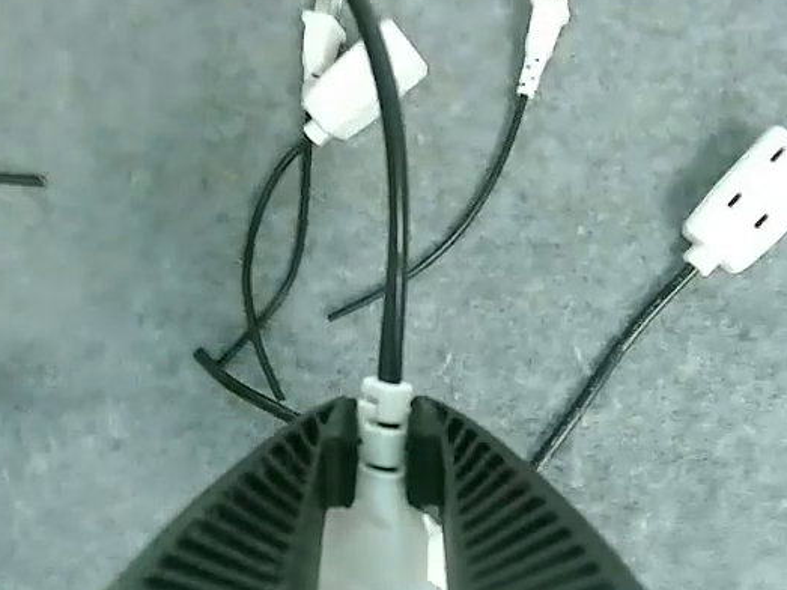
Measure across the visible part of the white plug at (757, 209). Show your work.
Actual size ≈ 3.0 cm
Edges: (723, 177), (783, 234)
Apparent size = √((783 - 723)² + (234 - 177)²) = 83 px
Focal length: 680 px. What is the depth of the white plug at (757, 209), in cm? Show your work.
Distance = focal length × actual size / apparent size = 680 × 3.0 / 83 = 24.6 cm
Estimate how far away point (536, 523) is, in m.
0.095
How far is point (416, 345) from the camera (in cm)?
28.3
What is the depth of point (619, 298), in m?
0.268
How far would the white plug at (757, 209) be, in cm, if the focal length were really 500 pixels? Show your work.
Distance = focal length × actual size / apparent size = 500 × 3.0 / 83 = 18.1 cm
